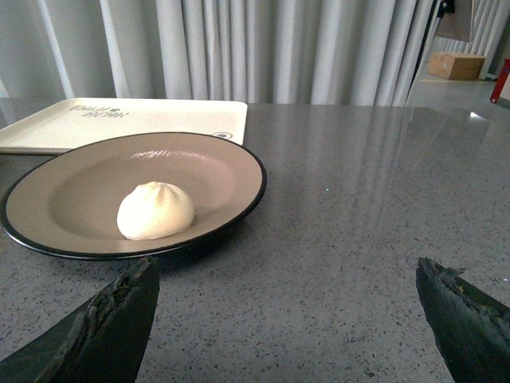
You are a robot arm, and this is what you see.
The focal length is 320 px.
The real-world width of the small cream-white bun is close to 5.6cm.
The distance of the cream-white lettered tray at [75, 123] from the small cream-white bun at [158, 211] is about 46.1cm.
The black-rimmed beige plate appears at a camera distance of 27.0cm.
